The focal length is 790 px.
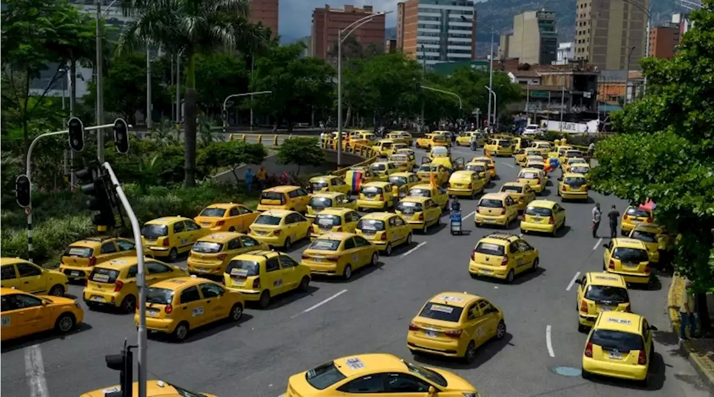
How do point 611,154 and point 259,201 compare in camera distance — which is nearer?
point 611,154

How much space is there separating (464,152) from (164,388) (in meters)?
59.1

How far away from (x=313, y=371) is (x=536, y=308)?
443 inches

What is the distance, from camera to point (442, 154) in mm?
56062

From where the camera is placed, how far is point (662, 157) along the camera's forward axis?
18.6 meters

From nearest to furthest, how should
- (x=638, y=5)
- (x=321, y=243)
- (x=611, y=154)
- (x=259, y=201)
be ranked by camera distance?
(x=611, y=154) < (x=321, y=243) < (x=259, y=201) < (x=638, y=5)

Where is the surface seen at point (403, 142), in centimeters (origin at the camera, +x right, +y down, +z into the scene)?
(400, -482, 6794)

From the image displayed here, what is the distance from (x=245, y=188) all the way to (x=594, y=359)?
27828 millimetres

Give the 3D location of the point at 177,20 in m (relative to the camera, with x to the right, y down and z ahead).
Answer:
(-8.42, -8.37, 37.12)

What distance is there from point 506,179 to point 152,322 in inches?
1392

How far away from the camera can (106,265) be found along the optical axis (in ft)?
70.5

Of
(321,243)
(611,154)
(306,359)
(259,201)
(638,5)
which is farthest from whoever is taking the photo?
(638,5)

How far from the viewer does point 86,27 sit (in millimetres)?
37375

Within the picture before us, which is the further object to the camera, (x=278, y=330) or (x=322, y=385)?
(x=278, y=330)

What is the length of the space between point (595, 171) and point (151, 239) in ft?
49.3

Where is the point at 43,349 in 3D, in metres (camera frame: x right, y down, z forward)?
(-7.20, 3.48, 18.16)

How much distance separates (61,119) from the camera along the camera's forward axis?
40.9 meters

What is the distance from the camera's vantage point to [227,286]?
72.5 feet

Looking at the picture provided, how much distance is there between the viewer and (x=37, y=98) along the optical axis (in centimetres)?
4066

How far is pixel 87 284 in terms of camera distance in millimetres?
21641

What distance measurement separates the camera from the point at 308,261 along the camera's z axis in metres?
25.4

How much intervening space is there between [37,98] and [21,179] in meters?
23.3
